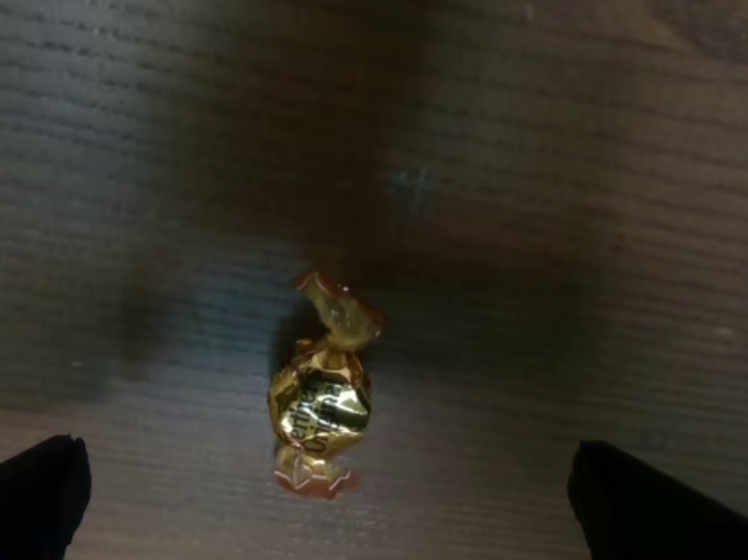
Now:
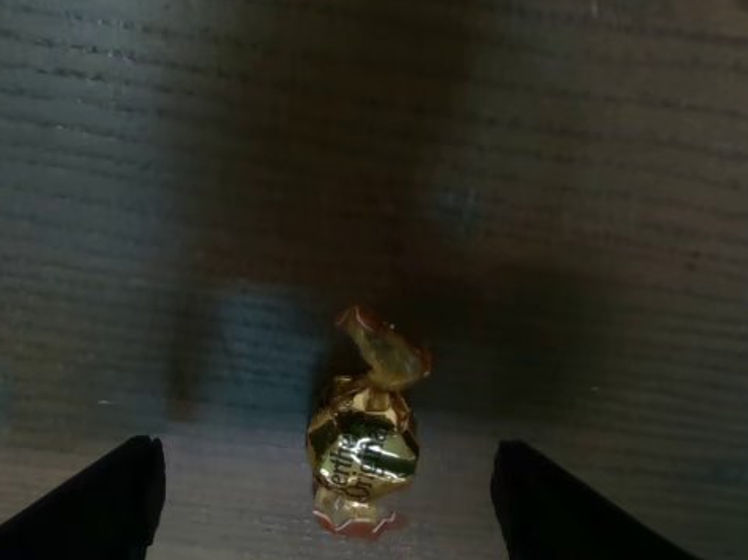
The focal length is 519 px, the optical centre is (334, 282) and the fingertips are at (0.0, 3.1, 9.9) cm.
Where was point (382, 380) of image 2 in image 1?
[339, 341]
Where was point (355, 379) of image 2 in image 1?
[314, 341]
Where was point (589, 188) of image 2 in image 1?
[527, 173]
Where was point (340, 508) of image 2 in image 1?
[299, 467]
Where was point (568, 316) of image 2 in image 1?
[509, 290]
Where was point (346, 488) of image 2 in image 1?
[304, 442]
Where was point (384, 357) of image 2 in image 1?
[341, 320]
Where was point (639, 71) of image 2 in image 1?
[569, 69]
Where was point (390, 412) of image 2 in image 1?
[345, 370]
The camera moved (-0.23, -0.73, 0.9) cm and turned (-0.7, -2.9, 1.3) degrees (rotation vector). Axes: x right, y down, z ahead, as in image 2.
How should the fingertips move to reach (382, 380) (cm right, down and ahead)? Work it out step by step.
In image 1: (339, 341)
Lens distortion: small
With the camera's turn undone = (339, 341) rotated by (0.7, 2.9, -1.3) degrees = (367, 334)
Shift in y = 334 − 380 = -46 px
Pixels from centre = 334 − 282 = 52 px
Depth = (focal length × move down − pixels from centre × move ahead) / shift = (519 × (-0.73) − 52 × 0.9) / (-46) = (-378.87 − 46.8) / (-46) = -425.67 / (-46) = 9.3 cm
Right of the camera = (x − centre x) × depth / focal length = (382 − 334) × 9.3 / 519 = 0.9 cm
Down from the camera = (y − centre y) × depth / focal length = (380 − 282) × 9.3 / 519 = 1.8 cm
From the fingertips = (right, down, depth) − fingertips = (0.9, 1.8, 9.3) − (0.0, 3.1, 9.9) = (0.9, -1.3, -0.6) cm
Is that point where the fingertips would close? maybe
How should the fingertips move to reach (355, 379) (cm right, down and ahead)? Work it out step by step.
In image 1: (314, 341)
Lens distortion: small
With the camera's turn undone = (314, 341) rotated by (0.7, 2.9, -1.3) degrees = (342, 335)
Shift in y = 335 − 379 = -44 px
Pixels from centre = 335 − 282 = 53 px
Depth = (focal length × move down − pixels from centre × move ahead) / shift = (519 × (-0.73) − 53 × 0.9) / (-44) = (-378.87 − 47.7) / (-44) = -426.57 / (-44) = 9.7 cm
Right of the camera = (x − centre x) × depth / focal length = (355 − 334) × 9.7 / 519 = 0.4 cm
Down from the camera = (y − centre y) × depth / focal length = (379 − 282) × 9.7 / 519 = 1.8 cm
From the fingertips = (right, down, depth) − fingertips = (0.4, 1.8, 9.7) − (0.0, 3.1, 9.9) = (0.4, -1.3, -0.2) cm
Is that point where the fingertips would close? maybe
